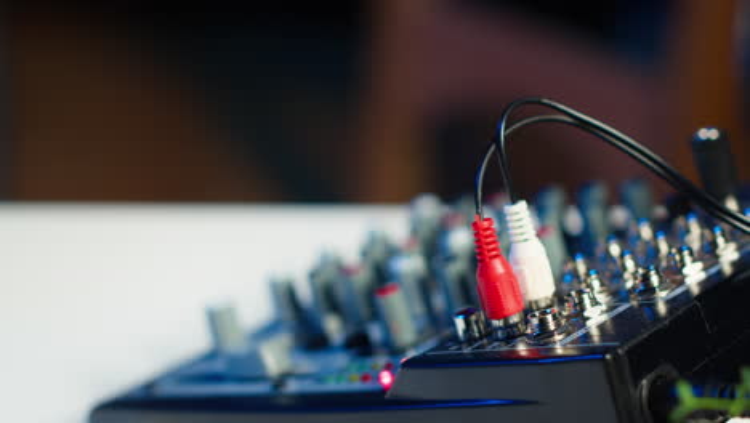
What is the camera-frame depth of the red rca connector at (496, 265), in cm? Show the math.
Opposite edges: (478, 215), (500, 320)
Physical span across the line of sight: about 2.9 cm
Span in the image = sqrt((500 - 478)^2 + (320 - 215)^2) = 107 px
Focal length: about 2370 px
Depth = focal length * physical span / span in the image = 2370 * 2.9 / 107 = 64.2 cm
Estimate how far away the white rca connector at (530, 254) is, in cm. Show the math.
Opposite edges: (507, 204), (545, 306)
Physical span across the line of sight: about 3.0 cm
Span in the image = sqrt((545 - 507)^2 + (306 - 204)^2) = 109 px
Depth = focal length * physical span / span in the image = 2370 * 3.0 / 109 = 65.2 cm
